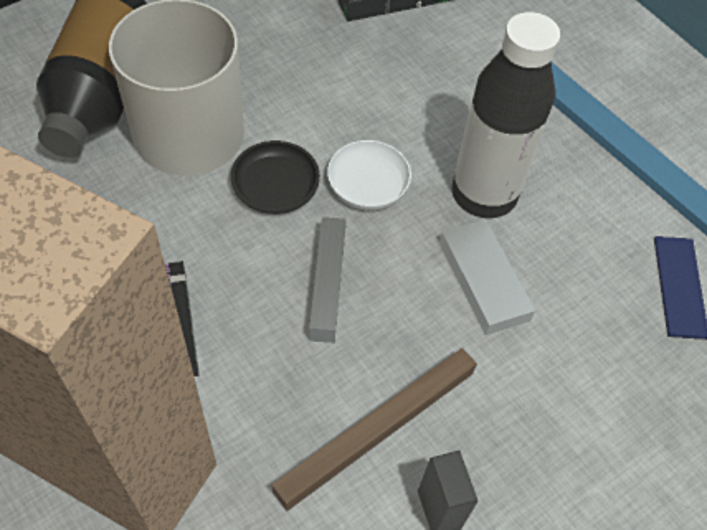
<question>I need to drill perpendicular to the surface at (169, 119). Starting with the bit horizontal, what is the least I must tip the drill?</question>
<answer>0 degrees.</answer>
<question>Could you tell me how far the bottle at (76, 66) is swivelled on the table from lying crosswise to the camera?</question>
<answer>80 degrees.</answer>
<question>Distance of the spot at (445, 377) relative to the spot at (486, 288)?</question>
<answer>0.072 m.</answer>
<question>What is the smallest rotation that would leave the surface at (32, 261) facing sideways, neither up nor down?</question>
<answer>90 degrees.</answer>
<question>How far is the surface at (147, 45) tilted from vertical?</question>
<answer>0 degrees.</answer>
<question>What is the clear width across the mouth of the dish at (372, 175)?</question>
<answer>0.056 m.</answer>
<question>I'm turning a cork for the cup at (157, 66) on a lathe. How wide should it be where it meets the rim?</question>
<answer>0.078 m.</answer>
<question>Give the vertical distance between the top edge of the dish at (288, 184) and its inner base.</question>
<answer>0.008 m.</answer>
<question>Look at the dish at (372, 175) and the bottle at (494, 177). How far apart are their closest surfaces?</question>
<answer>0.030 m.</answer>
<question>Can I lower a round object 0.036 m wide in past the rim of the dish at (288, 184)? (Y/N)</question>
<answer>Y.</answer>
